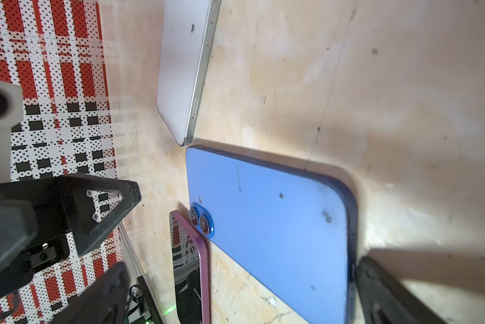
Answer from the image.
From the gripper, is the pale lilac phone located at [188, 242] toward the left or right edge of the image?
Left.
The blue phone located at [280, 213] must be brought in line with the gripper. Does it move left or right in the image?
Left.
